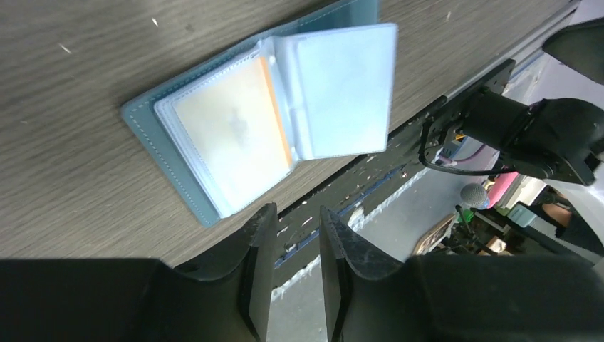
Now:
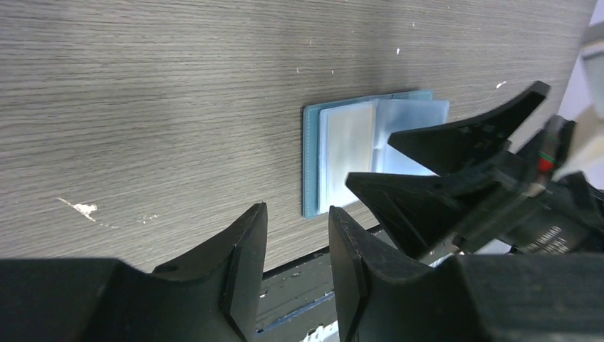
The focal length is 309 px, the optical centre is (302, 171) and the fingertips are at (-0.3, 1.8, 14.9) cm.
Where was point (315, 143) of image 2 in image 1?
[171, 149]
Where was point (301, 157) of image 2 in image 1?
[159, 169]
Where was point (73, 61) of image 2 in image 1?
out of view
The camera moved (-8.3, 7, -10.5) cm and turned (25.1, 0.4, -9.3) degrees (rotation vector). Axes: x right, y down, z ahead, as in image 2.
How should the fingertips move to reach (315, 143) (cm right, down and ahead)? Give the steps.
Same point in image 1: (171, 149)
Lens distortion: small
Without the rotation = (171, 149) rotated by (-25.1, -0.4, 9.3) degrees = (156, 266)
Parallax in x = 156 - 315 = -159 px
Pixels from centre = 156 - 302 = -146 px
Depth = (focal length * move right - pixels from centre * move ahead) / parallax = (309 * (-8.3) - (-146) * (-10.5)) / (-159) = (-2564.7 - 1533) / (-159) = -4097.7 / (-159) = 25.8 cm
Right of the camera = (x - centre x) * depth / focal length = (315 - 302) * 25.8 / 309 = 1.1 cm
Down from the camera = (y - centre y) * depth / focal length = (143 - 171) * 25.8 / 309 = -2.3 cm
Offset = (right, down, depth) - fingertips = (1.1, -2.3, 25.8) - (-0.3, 1.8, 14.9) = (1.4, -4.1, 10.9) cm
Between the fingers? no
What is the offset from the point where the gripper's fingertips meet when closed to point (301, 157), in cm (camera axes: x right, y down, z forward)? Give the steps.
Same point in image 1: (159, 169)
Lens distortion: small
Without the rotation = (159, 169) rotated by (-25.1, -0.4, 9.3) degrees = (135, 286)
Parallax in x = 135 - 301 = -166 px
Pixels from centre = 135 - 302 = -167 px
Depth = (focal length * move right - pixels from centre * move ahead) / parallax = (309 * (-8.3) - (-167) * (-10.5)) / (-166) = (-2564.7 - 1753.5) / (-166) = -4318.2 / (-166) = 26.0 cm
Right of the camera = (x - centre x) * depth / focal length = (301 - 302) * 26.0 / 309 = -0.1 cm
Down from the camera = (y - centre y) * depth / focal length = (157 - 171) * 26.0 / 309 = -1.2 cm
Offset = (right, down, depth) - fingertips = (-0.1, -1.2, 26.0) - (-0.3, 1.8, 14.9) = (0.2, -3.0, 11.1) cm
Between the fingers? no
